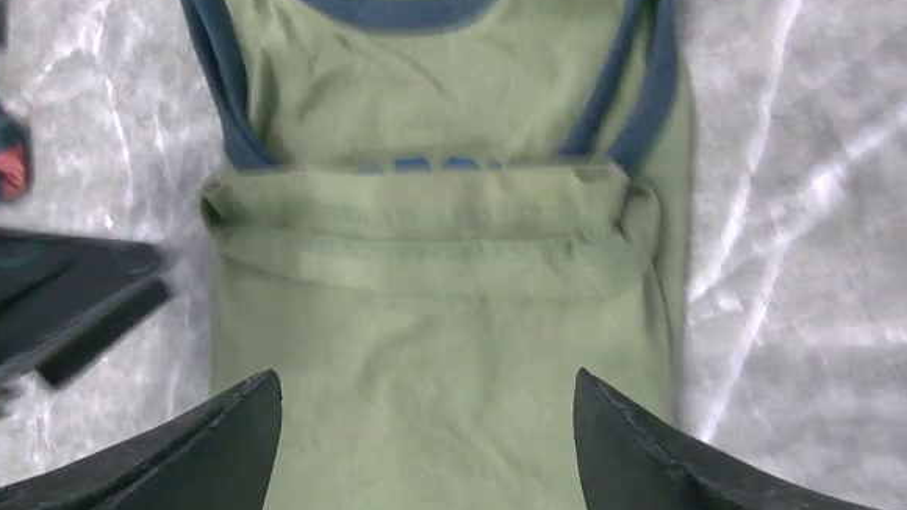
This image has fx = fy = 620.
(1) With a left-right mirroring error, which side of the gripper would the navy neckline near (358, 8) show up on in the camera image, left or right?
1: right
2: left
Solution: 1
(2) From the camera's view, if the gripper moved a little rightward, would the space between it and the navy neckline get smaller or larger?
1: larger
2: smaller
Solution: 1
